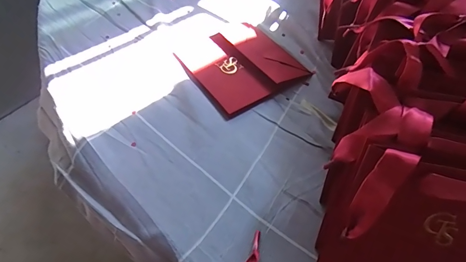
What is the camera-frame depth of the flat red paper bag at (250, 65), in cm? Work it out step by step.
Edge pixels: (173, 52), (312, 74)
Real span across the line of sight ≈ 18.7 cm
Span in pixels = √((312 − 173)² + (74 − 52)²) = 141 px
Focal length ≈ 340 px
Depth = focal length × real span ÷ span in pixels = 340 × 18.7 ÷ 141 = 45.1 cm
